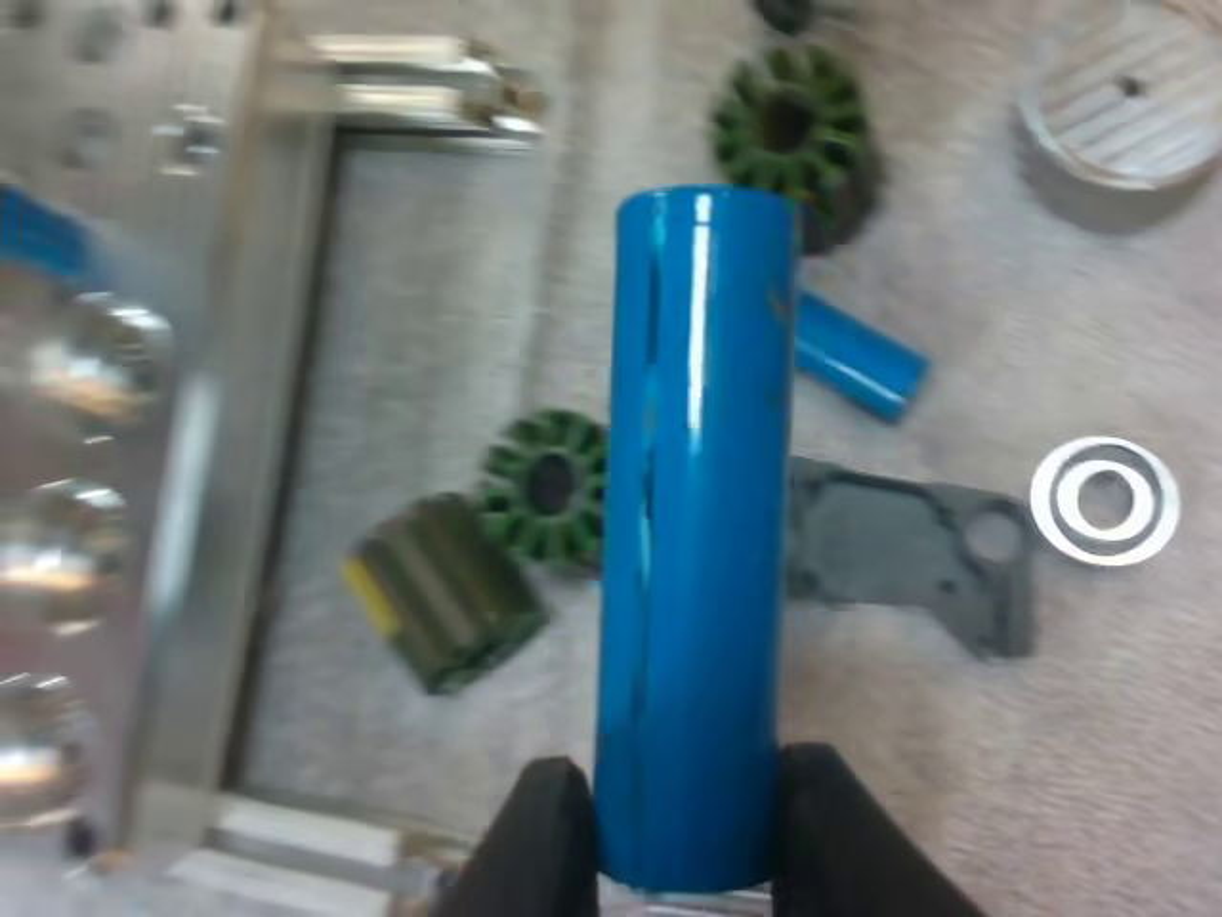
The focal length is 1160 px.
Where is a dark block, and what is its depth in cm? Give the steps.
Pixel: (443, 598)
Opposite edges: (388, 520), (497, 664)
Size in pixels = √((497 - 388)² + (664 - 520)²) = 181 px
True size ≈ 4.7 cm
Distance = focal length × true size / size in pixels = 1160 × 4.7 / 181 = 30.1 cm
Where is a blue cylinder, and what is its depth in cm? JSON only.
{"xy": [701, 537], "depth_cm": 8.2}
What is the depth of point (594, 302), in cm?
32.3
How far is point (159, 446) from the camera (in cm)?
29.3
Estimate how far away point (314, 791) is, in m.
0.322
